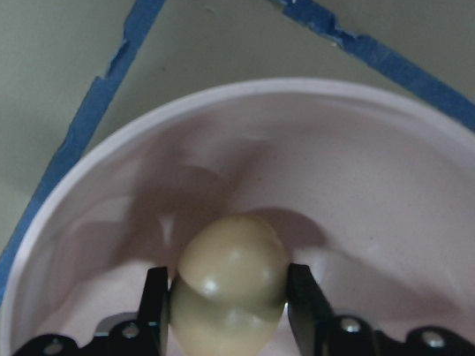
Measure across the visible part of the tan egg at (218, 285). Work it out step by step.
True size ≈ 4.0 cm
Opposite edges: (173, 280), (284, 293)
Size in the image = √((284 - 173)² + (293 - 280)²) = 112 px
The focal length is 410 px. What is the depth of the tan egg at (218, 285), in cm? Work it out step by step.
Distance = focal length × true size / size in the image = 410 × 4.0 / 112 = 14.6 cm
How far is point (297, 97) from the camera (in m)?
0.105
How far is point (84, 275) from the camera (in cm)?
14.8
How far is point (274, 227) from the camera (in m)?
0.166
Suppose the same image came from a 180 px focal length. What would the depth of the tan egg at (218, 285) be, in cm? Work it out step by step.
Distance = focal length × true size / size in the image = 180 × 4.0 / 112 = 6.4 cm
